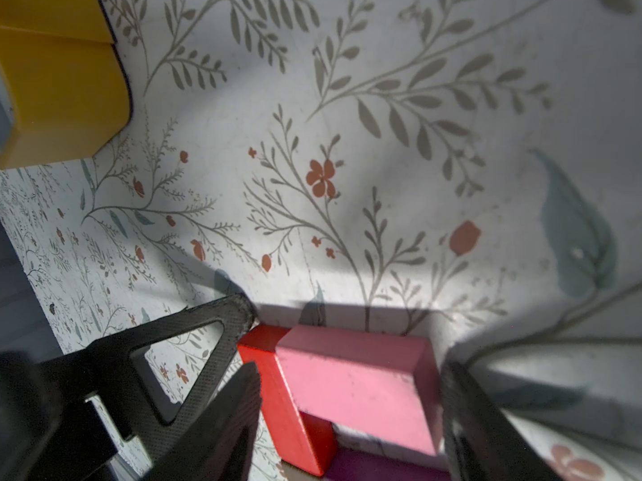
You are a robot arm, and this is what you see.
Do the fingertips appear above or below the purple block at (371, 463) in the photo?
Above.
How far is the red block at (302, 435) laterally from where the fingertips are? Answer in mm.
23 mm to the left.
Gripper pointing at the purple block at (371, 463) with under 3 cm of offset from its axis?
Nope.
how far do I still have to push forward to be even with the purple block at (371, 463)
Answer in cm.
0.5 cm.
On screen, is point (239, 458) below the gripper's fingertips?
Yep.
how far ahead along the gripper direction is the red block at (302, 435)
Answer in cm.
1.2 cm.
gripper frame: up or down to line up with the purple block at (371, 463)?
Down.
